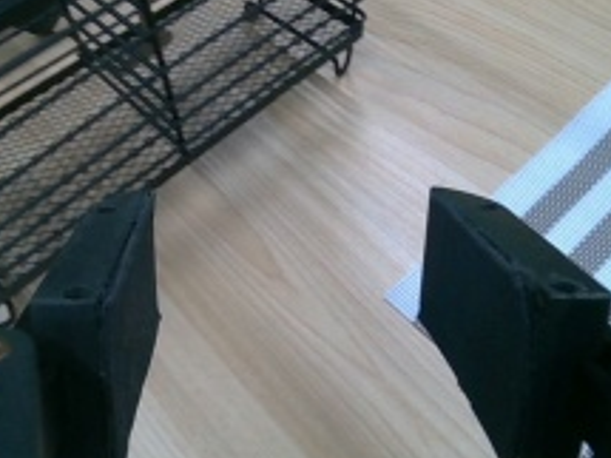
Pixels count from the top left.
**Question:** Looking at this photo, what's the depth of the surface at x=177, y=192?
**Answer:** Around 0.268 m.

**Question:** How far does the surface at x=609, y=166 lie from the point of view of this shot?
**Answer:** Depth: 0.273 m.

**Question:** is the surface at x=171, y=385 nearer to camera compared to the surface at x=450, y=183
**Answer:** yes

**Question:** What is the distance between the camera and the surface at x=274, y=450?
**Answer:** Around 0.215 m.

**Question:** Can you tell how far the surface at x=416, y=260 is from the camera?
**Answer:** Estimated at 0.251 m.

**Question:** Guess how far the surface at x=350, y=436 is from the lens.
**Answer:** 0.218 m.

